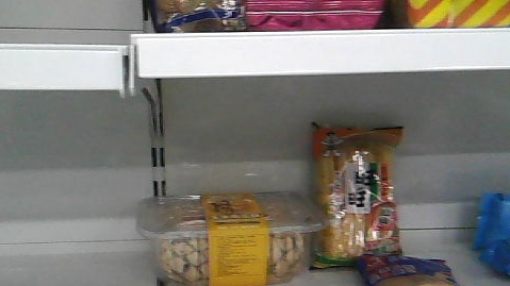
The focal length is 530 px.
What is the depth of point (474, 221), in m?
0.833
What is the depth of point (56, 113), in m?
0.726
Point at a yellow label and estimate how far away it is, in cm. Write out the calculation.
Position in the image: (235, 218)
Opposite edges: (209, 243), (268, 237)
Apparent span = √((268 - 209)² + (243 - 237)²) = 59 px
Real span ≈ 7.2 cm
Depth = focal length × real span / apparent span = 530 × 7.2 / 59 = 64.7 cm
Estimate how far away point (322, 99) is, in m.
0.754
